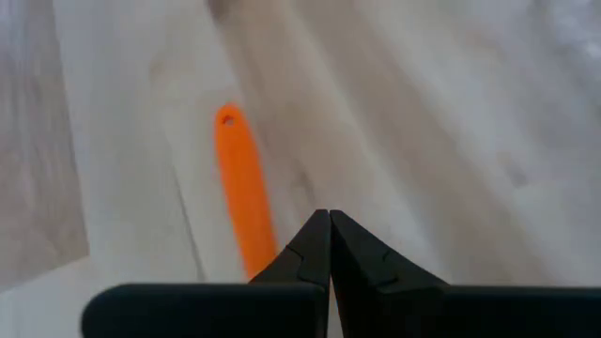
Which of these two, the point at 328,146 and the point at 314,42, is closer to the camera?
the point at 328,146

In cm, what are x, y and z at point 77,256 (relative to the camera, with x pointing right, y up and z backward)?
(-9.5, -3.7, -12.9)

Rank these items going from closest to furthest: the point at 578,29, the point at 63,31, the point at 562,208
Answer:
the point at 562,208 < the point at 578,29 < the point at 63,31

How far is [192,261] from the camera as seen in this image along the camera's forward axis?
125 millimetres

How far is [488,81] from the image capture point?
148 mm

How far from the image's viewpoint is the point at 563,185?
12.6 cm

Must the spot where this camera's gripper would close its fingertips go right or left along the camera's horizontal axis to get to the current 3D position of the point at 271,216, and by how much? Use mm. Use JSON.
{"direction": "left", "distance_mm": 23}

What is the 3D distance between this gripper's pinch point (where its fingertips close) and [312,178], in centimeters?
3.0

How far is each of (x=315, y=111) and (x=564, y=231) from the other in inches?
4.51

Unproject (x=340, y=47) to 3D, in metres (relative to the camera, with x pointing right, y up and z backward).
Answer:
(0.021, 0.065, -0.161)

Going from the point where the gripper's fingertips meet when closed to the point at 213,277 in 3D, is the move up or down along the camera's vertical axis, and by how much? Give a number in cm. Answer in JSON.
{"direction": "down", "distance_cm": 2.4}

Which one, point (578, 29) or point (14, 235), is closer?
point (14, 235)

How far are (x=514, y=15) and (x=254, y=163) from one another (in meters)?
0.160

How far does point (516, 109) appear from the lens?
0.141m

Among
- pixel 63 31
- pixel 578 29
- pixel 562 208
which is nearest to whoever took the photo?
pixel 562 208

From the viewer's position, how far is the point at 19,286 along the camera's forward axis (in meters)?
0.125

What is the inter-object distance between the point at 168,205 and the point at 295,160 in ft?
0.196

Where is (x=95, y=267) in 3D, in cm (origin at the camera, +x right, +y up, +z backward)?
(-8.6, -4.1, -12.6)

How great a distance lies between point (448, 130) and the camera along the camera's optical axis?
13.9 centimetres

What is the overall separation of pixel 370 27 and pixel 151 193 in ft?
0.461

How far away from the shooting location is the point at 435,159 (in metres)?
0.135

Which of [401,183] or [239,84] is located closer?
[401,183]

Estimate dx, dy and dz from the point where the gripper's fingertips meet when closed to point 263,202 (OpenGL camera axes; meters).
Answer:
(-0.026, 0.005, -0.021)

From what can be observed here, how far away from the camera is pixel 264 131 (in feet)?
0.476

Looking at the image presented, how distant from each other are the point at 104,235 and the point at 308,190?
3.58 inches

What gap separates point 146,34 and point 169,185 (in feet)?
0.319

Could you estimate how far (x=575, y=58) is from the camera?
5.87 inches
